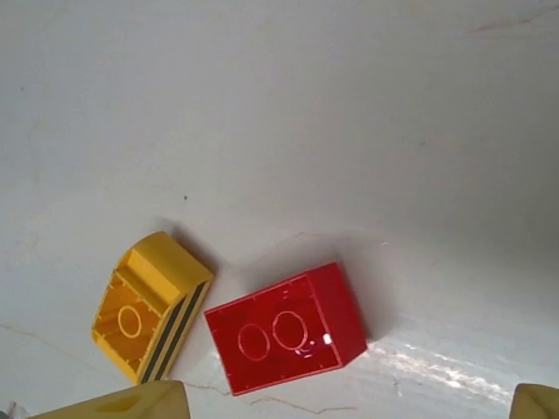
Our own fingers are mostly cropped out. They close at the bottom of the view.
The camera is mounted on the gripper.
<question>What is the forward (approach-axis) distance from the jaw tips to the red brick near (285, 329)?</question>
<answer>6.1 cm</answer>
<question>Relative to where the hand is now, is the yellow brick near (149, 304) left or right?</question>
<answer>Left</answer>
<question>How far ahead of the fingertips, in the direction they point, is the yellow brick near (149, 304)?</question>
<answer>8.4 cm</answer>
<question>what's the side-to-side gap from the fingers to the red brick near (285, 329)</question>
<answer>Left by 2.1 cm</answer>
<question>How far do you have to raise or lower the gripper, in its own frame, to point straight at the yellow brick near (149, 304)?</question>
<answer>Down by 3.6 cm</answer>
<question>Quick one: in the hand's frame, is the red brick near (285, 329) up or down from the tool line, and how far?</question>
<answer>Down by 2.9 cm</answer>
